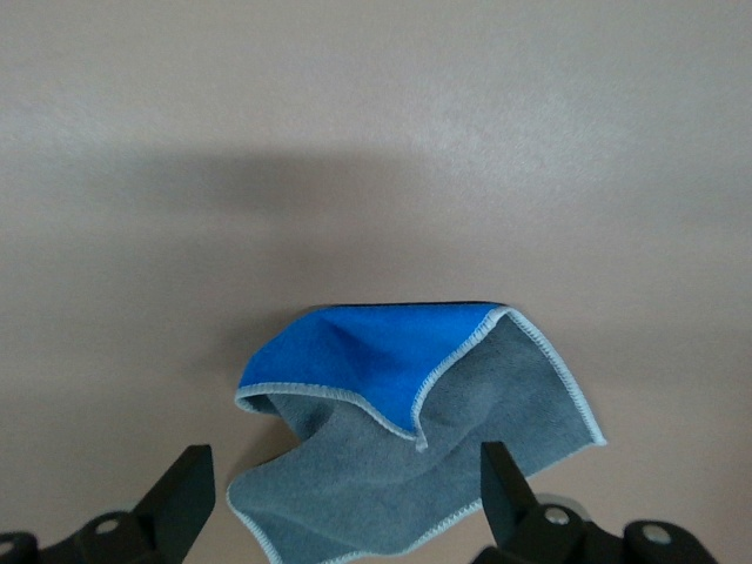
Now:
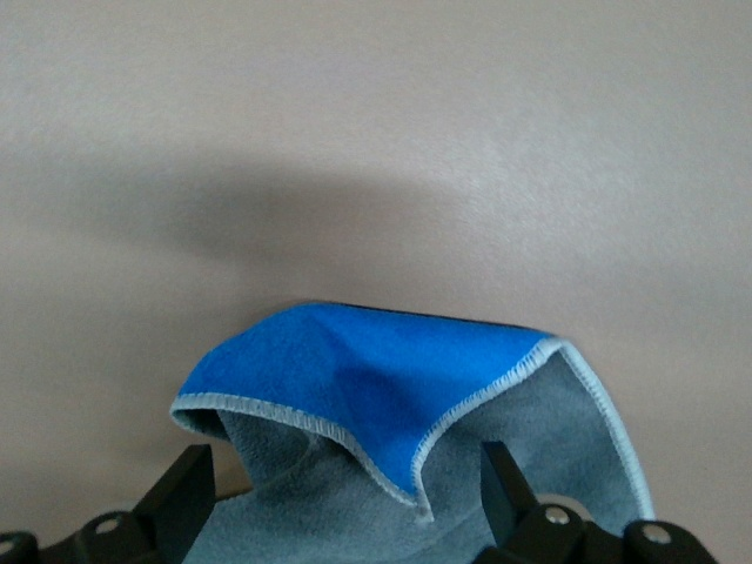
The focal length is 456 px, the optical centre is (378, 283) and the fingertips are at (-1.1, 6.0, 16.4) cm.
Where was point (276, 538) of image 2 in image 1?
[322, 473]
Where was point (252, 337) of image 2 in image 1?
[283, 340]
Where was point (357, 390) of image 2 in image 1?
[364, 365]
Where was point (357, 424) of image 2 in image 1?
[366, 389]
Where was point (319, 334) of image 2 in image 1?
[329, 330]
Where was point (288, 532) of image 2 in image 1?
[330, 468]
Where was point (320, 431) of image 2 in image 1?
[340, 397]
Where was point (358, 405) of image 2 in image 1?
[366, 376]
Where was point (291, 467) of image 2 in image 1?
[325, 424]
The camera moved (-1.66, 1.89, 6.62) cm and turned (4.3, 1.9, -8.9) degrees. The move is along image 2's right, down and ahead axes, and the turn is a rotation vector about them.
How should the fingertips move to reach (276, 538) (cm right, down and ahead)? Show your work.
Same point in image 1: (322, 473)
Lens distortion: small
With the camera's turn undone = (322, 473) rotated by (-4.3, -1.9, 8.9) degrees = (272, 503)
Parallax in y = 503 - 538 = -35 px
Pixels from centre = 503 - 283 = 220 px
Depth = (focal length * move down - pixels from centre * move ahead) / parallax = (456 * 1.89 - 220 * 6.62) / (-35) = (861.84 - 1456.4) / (-35) = -594.56 / (-35) = 17.0 cm
Right of the camera ≈ -3.9 cm
Down from the camera ≈ 9.6 cm
Offset = (right, down, depth) - fingertips = (-3.9, 9.6, 17.0) - (-1.1, 6.0, 16.4) = (-2.8, 3.6, 0.6) cm
Between the fingers? no
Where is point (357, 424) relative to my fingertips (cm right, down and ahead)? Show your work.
Same point in image 1: (366, 389)
Lens distortion: small
With the camera's turn undone = (366, 389) rotated by (-4.3, -1.9, 8.9) degrees = (331, 421)
Parallax in x = 331 - 357 = -26 px
Pixels from centre = 331 - 378 = -47 px
Depth = (focal length * move right - pixels from centre * move ahead) / parallax = (456 * (-1.66) - (-47) * 6.62) / (-26) = (-756.96 - (-311.14)) / (-26) = -445.82 / (-26) = 17.1 cm
Right of the camera = (x - centre x) * depth / focal length = (357 - 378) * 17.1 / 456 = -0.8 cm
Down from the camera = (y - centre y) * depth / focal length = (424 - 283) * 17.1 / 456 = 5.3 cm
Offset = (right, down, depth) - fingertips = (-0.8, 5.3, 17.1) - (-1.1, 6.0, 16.4) = (0.3, -0.7, 0.7) cm
Between the fingers? maybe
